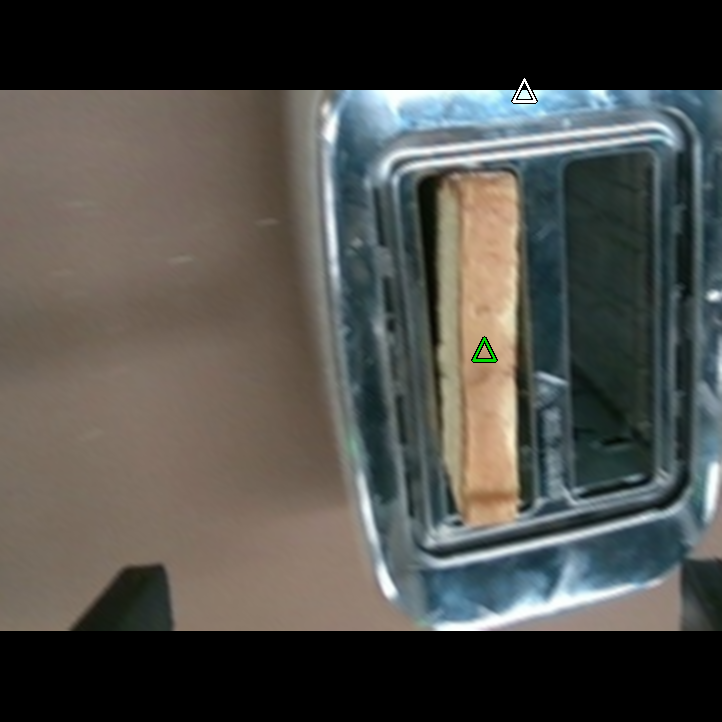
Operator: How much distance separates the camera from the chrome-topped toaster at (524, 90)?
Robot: roughly 29.0 cm
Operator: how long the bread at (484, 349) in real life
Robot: roughly 12.6 cm
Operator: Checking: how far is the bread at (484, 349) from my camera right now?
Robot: roughly 28.4 cm
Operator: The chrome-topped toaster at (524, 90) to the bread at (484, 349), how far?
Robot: roughly 8.7 cm
